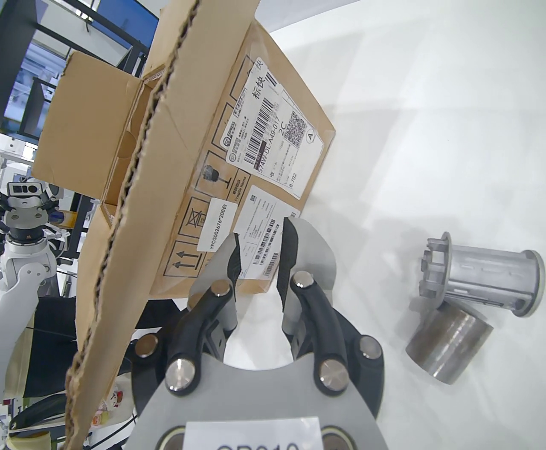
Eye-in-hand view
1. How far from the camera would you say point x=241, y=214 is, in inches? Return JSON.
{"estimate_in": 7.8}
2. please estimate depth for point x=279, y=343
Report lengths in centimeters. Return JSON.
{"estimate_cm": 26.4}
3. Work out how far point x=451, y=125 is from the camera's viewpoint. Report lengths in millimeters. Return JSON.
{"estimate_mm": 186}
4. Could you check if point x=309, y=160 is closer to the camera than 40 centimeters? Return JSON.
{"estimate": true}
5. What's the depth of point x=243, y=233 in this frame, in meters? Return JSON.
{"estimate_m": 0.210}
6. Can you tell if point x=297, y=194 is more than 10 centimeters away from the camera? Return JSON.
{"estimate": true}
